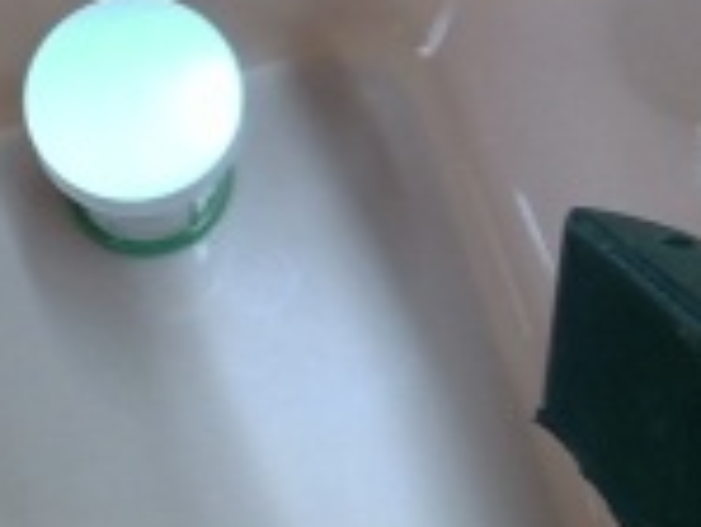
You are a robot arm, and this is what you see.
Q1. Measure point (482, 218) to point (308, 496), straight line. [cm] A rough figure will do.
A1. 7 centimetres.

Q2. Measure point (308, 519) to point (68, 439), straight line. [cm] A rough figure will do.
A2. 5 centimetres.

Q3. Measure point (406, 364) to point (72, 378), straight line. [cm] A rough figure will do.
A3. 7 centimetres.

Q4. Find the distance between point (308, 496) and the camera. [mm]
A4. 222 millimetres.

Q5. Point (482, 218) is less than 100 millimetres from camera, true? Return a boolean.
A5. False

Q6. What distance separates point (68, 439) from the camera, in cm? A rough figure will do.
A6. 22 centimetres.

